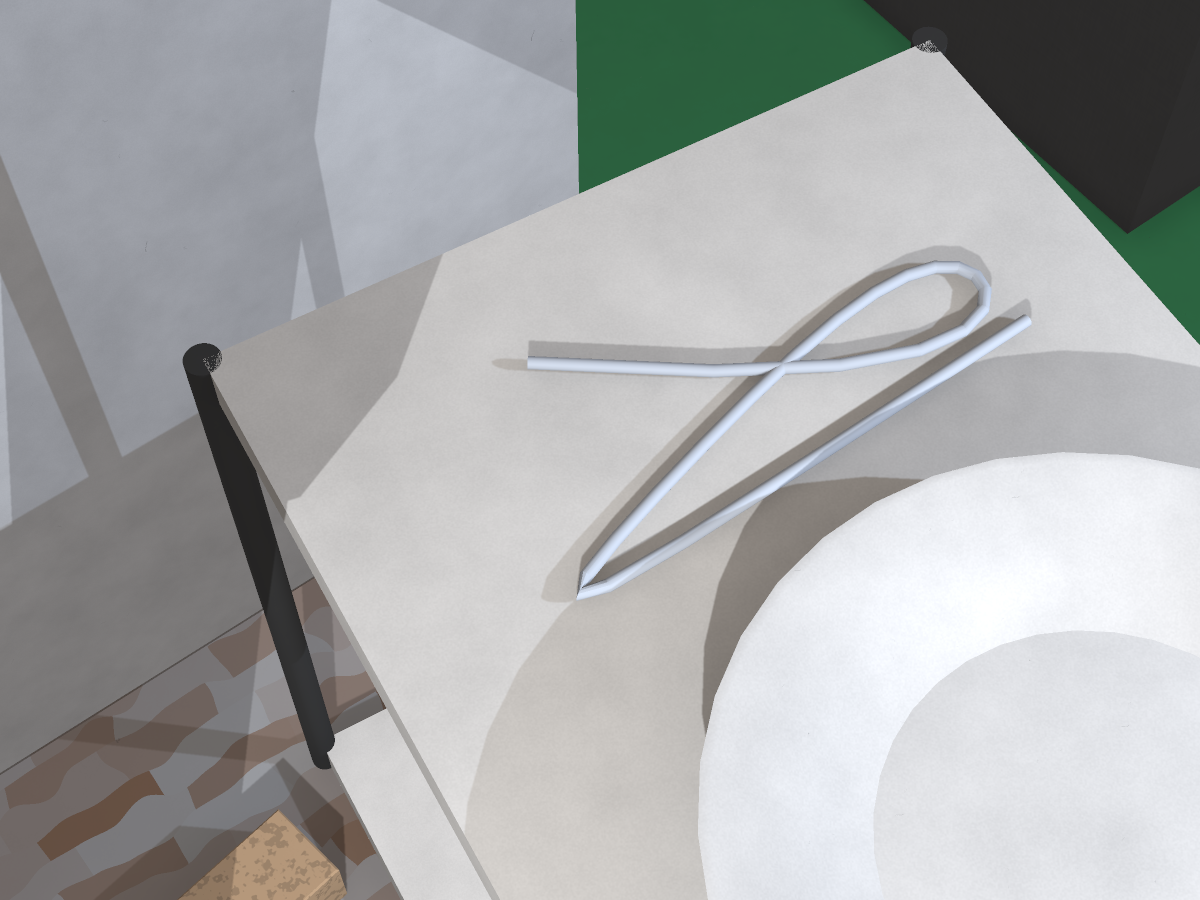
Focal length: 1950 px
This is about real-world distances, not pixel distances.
distance from pixel x=338, y=770 to pixel x=1112, y=363 is roughly 0.400m
Pixel x=1118, y=669 is at a depth of 0.538m.
Between pixel x=858, y=202 and pixel x=259, y=847, the one lying at greater depth is pixel x=259, y=847.
Subtracting the depth of pixel x=384, y=326 from that of pixel x=143, y=327 gives 0.524m.
The distance of pixel x=259, y=847 from pixel x=143, y=327 is about 0.417m.
The distance from the camera to pixel x=1112, y=363 is 0.597m.
